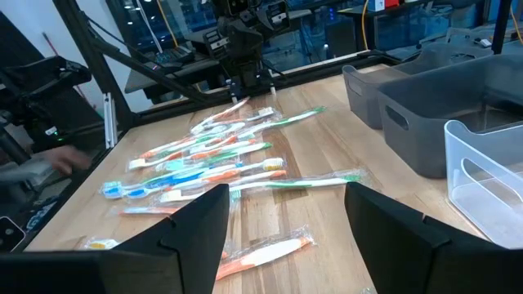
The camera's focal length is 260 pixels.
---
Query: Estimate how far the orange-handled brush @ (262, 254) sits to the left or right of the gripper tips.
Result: left by 1.3 cm
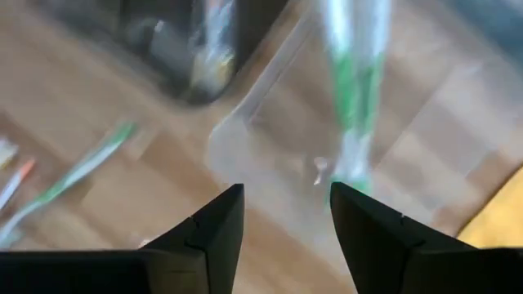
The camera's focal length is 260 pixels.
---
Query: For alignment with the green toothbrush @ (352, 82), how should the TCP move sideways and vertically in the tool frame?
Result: right by 6.5 cm, up by 2.9 cm
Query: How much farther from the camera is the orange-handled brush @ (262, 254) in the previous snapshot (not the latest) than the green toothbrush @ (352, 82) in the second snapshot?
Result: 3.7 cm
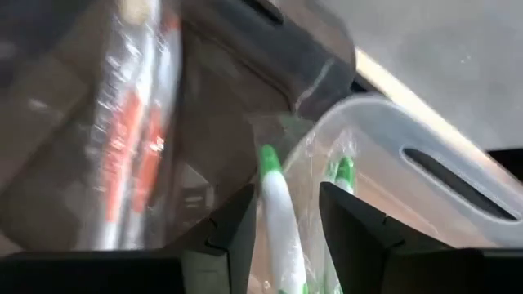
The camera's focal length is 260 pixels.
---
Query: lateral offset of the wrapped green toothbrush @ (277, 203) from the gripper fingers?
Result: left by 0.5 cm
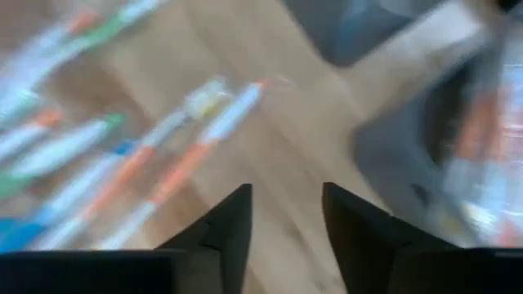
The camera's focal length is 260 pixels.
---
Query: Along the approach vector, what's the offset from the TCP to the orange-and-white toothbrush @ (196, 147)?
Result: 7.7 cm
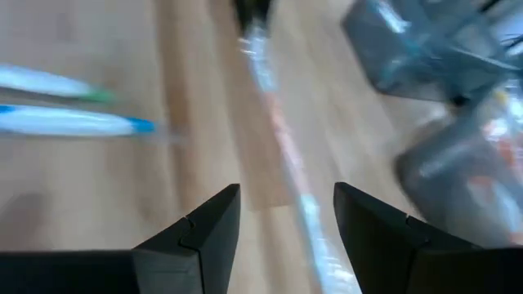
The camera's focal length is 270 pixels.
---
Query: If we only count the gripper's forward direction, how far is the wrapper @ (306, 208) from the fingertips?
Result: 6.6 cm
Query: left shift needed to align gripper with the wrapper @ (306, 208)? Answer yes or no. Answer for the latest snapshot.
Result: no
